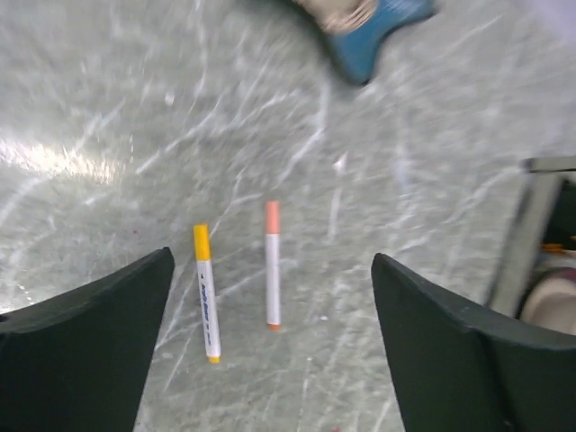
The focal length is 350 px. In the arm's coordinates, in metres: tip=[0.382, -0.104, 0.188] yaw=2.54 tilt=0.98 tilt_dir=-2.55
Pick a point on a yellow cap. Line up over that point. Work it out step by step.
Yellow cap: pixel (200, 241)
Where the gripper would land: (185, 239)
Offset right in the picture ≈ 0.011 m
Offset up in the picture ≈ -0.002 m
Picture right, in the arm's axes = (cos(yaw), sin(yaw)) = (cos(2.54), sin(2.54)) = (-0.824, 0.566)
Picture up, in the arm's axes = (-sin(yaw), cos(yaw)) = (-0.566, -0.824)
Move = offset right × picture right + offset up × picture up = 0.011 × (-0.824, 0.566) + (-0.002) × (-0.566, -0.824) = (-0.008, 0.008) m
New position = tip + move = (0.382, -0.104) + (-0.008, 0.008) = (0.374, -0.096) m
Length of the move = √((-0.008)² + 0.008²) = 0.011 m
Lined up before the move (within 0.02 m)? 0.011 < 0.02, so yes
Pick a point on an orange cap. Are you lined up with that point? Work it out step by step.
Orange cap: pixel (272, 217)
Where the gripper would land: (185, 239)
Offset right in the picture ≈ 0.078 m
Offset up in the picture ≈ 0.019 m
Picture right, in the arm's axes = (cos(yaw), sin(yaw)) = (cos(2.54), sin(2.54)) = (-0.824, 0.566)
Picture up, in the arm's axes = (-sin(yaw), cos(yaw)) = (-0.566, -0.824)
Move = offset right × picture right + offset up × picture up = 0.078 × (-0.824, 0.566) + 0.019 × (-0.566, -0.824) = (-0.075, 0.028) m
New position = tip + move = (0.382, -0.104) + (-0.075, 0.028) = (0.307, -0.076) m
Length of the move = √((-0.075)² + 0.028²) = 0.080 m
Lined up (within 0.02 m)? 0.080 ≥ 0.02, so no
